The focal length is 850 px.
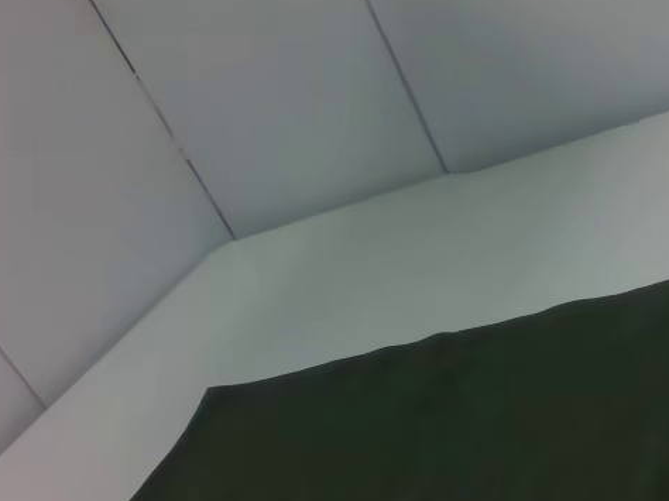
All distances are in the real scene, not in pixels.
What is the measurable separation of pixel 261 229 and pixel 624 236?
26.44 inches

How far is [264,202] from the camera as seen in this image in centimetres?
122.3

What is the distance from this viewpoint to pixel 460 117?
100.3cm

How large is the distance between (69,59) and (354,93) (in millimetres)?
373

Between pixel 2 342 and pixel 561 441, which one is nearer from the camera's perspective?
pixel 561 441

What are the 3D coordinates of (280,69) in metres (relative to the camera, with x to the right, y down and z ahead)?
(-0.067, -0.225, 1.085)

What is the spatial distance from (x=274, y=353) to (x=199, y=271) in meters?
0.43

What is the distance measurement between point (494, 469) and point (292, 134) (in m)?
0.72

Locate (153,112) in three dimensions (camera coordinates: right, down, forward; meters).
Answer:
(-0.251, -0.192, 1.219)

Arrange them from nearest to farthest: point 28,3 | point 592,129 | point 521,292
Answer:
point 521,292 → point 592,129 → point 28,3

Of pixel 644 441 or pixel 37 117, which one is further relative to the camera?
pixel 37 117

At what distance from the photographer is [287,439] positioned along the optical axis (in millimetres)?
645

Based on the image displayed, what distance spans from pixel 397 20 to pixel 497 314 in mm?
444

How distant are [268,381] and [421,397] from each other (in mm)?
195

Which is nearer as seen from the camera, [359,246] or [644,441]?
[644,441]

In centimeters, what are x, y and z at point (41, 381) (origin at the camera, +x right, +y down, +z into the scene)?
(-34.1, 15.4, 101.8)

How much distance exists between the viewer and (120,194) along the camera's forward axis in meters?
1.16

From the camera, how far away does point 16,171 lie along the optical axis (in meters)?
1.05

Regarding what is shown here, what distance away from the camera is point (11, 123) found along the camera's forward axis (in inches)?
41.45

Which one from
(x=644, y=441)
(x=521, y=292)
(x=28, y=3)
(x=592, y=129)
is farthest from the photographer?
(x=28, y=3)

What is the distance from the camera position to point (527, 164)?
940 mm

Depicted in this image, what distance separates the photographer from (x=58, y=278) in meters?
1.06

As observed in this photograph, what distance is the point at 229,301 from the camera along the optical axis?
101.9 centimetres
